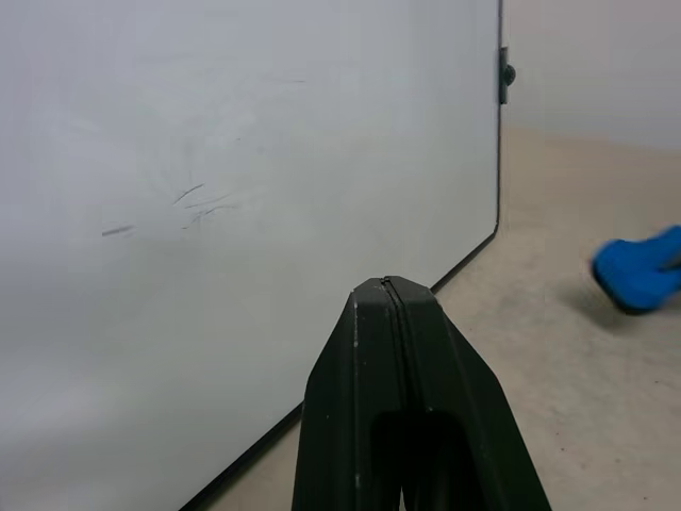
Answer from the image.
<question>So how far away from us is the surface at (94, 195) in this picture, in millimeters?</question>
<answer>The depth is 105 mm.</answer>
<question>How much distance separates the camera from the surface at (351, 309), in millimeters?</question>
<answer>It's about 78 mm away.</answer>
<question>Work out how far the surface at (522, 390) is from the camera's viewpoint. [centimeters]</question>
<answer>Close to 19.5 cm.</answer>
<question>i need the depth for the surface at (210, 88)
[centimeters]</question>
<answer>Around 12.4 cm.</answer>
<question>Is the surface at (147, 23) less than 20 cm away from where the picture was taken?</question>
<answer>Yes.</answer>
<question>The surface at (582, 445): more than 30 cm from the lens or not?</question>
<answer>No.</answer>
